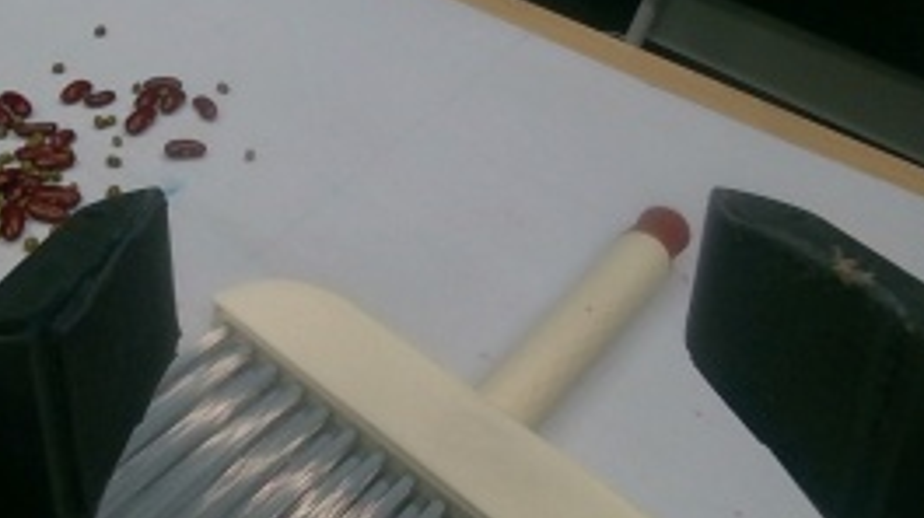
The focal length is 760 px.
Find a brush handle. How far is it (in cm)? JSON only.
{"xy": [572, 334], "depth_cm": 26.6}
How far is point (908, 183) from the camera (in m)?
0.459
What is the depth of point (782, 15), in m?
1.545
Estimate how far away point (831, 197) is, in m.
0.388
